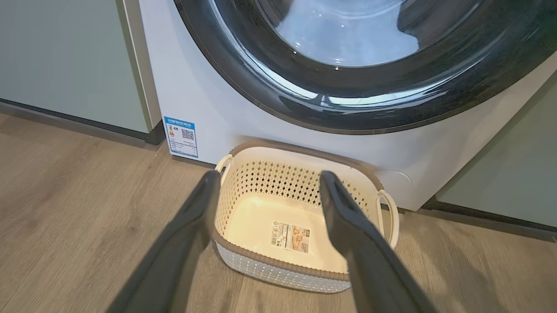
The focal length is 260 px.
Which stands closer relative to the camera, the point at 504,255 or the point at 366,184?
the point at 366,184

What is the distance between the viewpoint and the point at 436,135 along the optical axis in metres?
0.429

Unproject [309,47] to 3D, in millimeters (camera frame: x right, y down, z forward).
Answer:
(46, -160, 371)

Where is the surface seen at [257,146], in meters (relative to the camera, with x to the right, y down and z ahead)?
(-0.042, -0.020, 0.505)

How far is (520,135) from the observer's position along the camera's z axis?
1.315ft

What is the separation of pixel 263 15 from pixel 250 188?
1.162ft

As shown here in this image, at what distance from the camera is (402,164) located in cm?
49.2

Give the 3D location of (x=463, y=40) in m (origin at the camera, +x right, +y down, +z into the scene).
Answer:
(0.222, -0.139, 0.301)

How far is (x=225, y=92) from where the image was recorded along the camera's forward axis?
444 millimetres

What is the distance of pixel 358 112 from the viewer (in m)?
0.383

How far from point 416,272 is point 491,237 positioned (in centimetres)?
24.4

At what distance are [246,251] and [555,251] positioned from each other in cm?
77.1

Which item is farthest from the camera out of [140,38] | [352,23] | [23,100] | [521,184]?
[23,100]

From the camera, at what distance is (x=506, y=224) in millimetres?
607

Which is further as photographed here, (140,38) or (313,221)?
(313,221)

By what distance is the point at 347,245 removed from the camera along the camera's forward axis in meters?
0.079

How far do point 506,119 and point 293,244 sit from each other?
1.358 ft

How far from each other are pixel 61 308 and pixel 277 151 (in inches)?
17.94

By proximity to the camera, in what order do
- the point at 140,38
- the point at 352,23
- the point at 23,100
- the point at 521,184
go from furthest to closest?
the point at 23,100 → the point at 521,184 → the point at 140,38 → the point at 352,23

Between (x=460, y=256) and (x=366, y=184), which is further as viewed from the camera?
(x=460, y=256)

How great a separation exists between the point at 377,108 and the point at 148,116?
1.483 ft

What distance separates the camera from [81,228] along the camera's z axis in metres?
0.506

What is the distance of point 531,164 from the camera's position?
43.9 cm
